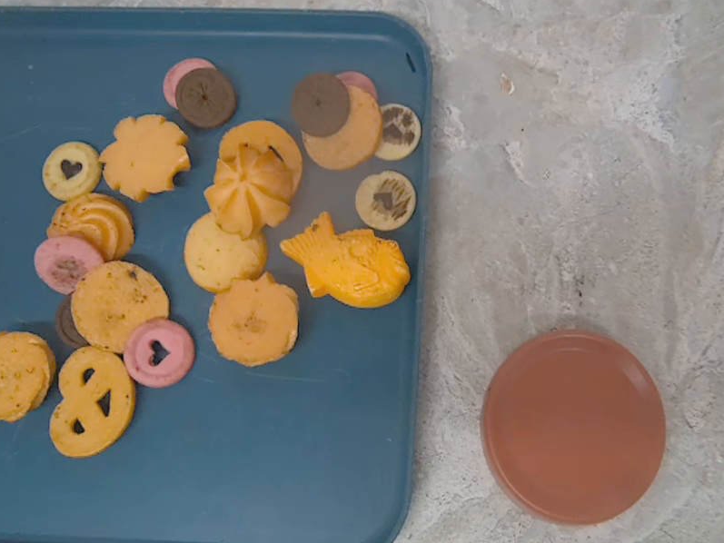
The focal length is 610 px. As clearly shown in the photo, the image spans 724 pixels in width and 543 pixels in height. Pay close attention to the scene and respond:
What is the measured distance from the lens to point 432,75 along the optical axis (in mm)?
330

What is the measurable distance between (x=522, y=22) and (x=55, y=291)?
28.5 cm

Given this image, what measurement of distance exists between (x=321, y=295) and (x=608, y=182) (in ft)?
0.523

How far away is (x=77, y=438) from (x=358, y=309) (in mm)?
142

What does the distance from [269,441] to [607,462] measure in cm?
15.9

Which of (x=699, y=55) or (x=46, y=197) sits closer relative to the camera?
(x=699, y=55)

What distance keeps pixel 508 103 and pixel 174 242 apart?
19.0 centimetres

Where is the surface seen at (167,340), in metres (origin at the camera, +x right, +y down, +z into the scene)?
(-0.092, 0.033, 0.316)

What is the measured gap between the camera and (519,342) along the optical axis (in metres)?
0.295

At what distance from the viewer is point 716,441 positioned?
0.865 feet

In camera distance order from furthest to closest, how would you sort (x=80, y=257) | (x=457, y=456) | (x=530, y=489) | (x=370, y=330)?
(x=80, y=257) > (x=370, y=330) > (x=457, y=456) > (x=530, y=489)

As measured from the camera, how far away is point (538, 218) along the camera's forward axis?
311mm

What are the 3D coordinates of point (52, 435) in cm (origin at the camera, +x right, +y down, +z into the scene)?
(-14.3, 7.3, 31.2)

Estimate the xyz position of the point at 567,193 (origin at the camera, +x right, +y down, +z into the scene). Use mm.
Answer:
(109, -37, 311)

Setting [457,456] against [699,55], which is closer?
[457,456]

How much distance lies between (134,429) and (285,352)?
3.26 inches

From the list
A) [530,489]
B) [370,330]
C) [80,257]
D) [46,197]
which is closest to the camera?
[530,489]

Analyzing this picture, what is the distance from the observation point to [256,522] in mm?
294

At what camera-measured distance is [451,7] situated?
0.355m

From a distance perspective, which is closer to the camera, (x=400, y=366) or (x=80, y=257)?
(x=400, y=366)

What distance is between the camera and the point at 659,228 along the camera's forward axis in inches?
11.68

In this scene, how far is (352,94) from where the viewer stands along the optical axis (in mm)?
329

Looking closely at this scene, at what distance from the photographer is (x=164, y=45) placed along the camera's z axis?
1.242ft
